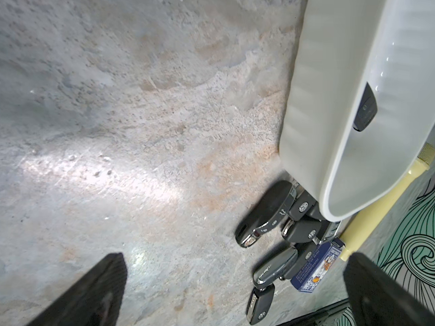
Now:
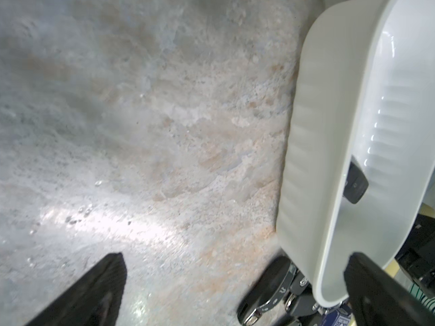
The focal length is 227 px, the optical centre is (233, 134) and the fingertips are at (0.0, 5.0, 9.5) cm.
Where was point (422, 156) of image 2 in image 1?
out of view
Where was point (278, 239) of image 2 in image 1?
[281, 160]
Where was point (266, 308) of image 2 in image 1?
[265, 229]
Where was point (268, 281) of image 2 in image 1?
[268, 204]
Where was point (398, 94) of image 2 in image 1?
[422, 3]
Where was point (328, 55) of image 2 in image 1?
out of view
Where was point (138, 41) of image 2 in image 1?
out of view
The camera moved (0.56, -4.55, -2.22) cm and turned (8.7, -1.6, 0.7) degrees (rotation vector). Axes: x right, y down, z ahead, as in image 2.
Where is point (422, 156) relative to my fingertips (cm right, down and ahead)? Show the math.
Same point in image 1: out of view, so can't triangulate
Estimated depth ≈ 25.0 cm
Right of the camera = (x - centre x) * depth / focal length = (422 - 233) * 25.0 / 227 = 20.8 cm
Down from the camera = (y - centre y) * depth / focal length = (156 - 134) * 25.0 / 227 = 2.4 cm
From the fingertips = (right, down, depth) - fingertips = (20.8, 2.4, 25.0) - (0.0, 5.0, 9.5) = (20.8, -2.6, 15.5) cm
Would the fingertips close on that exact spot? no
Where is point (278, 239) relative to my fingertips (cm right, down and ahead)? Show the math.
Same point in image 1: (281, 160)
Lens distortion: small, but non-square pixels can throw off triangulation
Estimated depth ≈ 22.5 cm
Right of the camera ≈ 4.5 cm
Down from the camera ≈ 9.7 cm
From the fingertips = (right, down, depth) - fingertips = (4.5, 9.7, 22.5) - (0.0, 5.0, 9.5) = (4.5, 4.7, 13.0) cm
Would the fingertips close on that exact spot? no
